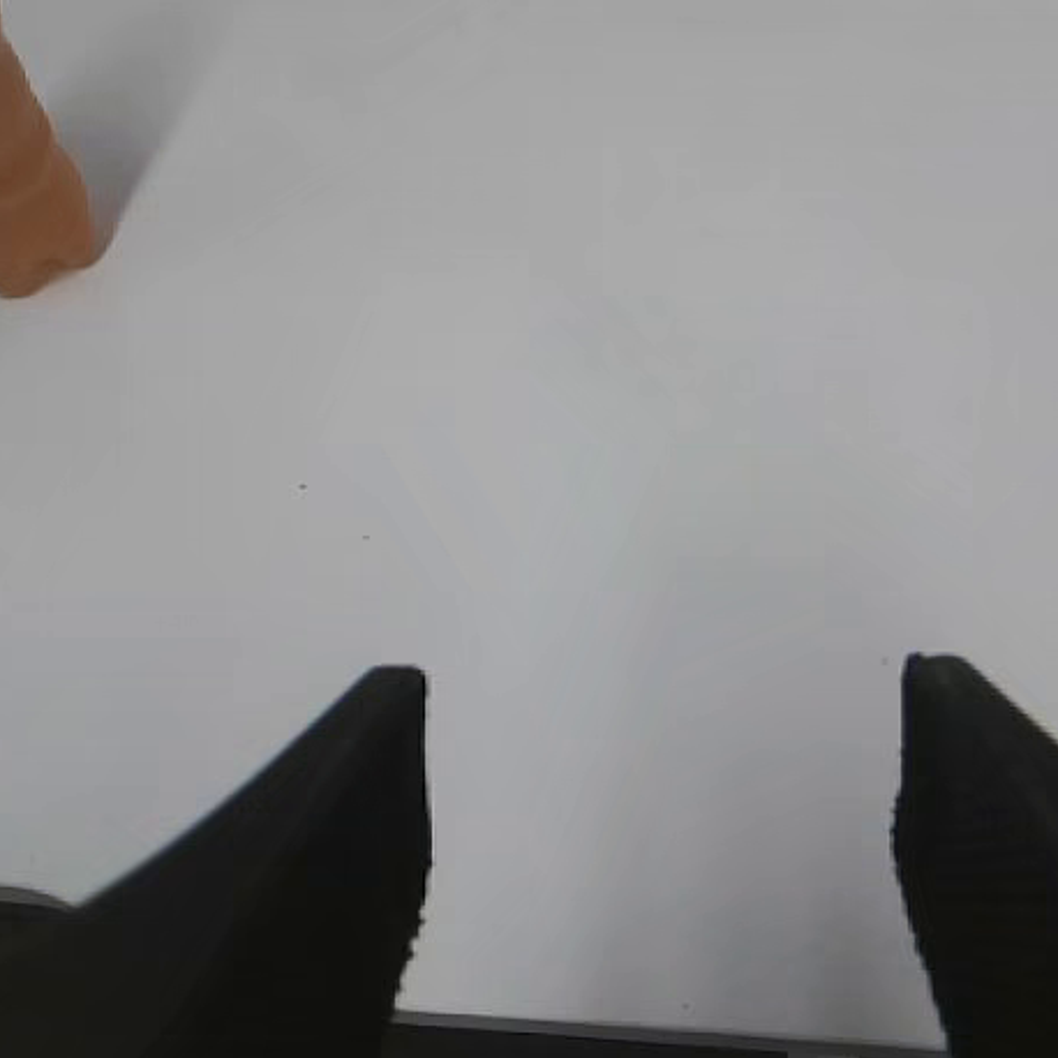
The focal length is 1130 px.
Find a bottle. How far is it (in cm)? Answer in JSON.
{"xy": [17, 229], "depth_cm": 42.8}
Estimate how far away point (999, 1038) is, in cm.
9.3
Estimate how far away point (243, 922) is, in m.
0.07
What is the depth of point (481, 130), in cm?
52.8
